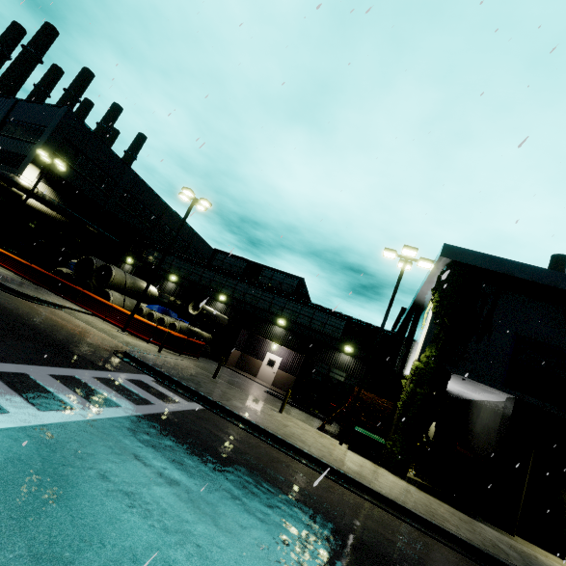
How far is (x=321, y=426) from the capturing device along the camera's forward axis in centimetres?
1588

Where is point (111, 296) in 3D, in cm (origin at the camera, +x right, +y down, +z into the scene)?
(-1275, 103, 2263)

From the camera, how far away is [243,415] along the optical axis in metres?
11.4

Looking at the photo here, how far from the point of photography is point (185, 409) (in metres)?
9.99

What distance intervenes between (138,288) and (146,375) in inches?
621

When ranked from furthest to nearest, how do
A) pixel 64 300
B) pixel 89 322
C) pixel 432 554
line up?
1. pixel 64 300
2. pixel 89 322
3. pixel 432 554

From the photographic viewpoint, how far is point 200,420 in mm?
9506

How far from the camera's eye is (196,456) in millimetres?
6926

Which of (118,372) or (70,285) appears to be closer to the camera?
(118,372)

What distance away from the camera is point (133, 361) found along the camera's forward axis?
42.3 feet

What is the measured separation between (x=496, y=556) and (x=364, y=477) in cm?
370

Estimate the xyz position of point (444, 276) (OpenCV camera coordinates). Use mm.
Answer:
(1069, -42, 2077)

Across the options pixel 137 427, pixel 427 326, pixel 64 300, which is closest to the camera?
pixel 137 427

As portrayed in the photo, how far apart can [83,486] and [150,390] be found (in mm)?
6287

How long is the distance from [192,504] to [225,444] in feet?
11.3

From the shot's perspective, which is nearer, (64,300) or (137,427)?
(137,427)

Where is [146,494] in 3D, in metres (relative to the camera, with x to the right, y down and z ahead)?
(-2.16, 3.33, 4.81)

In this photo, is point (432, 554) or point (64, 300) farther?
point (64, 300)

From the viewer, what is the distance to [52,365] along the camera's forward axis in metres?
8.43

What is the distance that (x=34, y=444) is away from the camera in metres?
4.76

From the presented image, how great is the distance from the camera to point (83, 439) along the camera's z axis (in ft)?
18.1

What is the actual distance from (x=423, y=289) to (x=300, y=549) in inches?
683

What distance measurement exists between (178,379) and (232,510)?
25.4ft
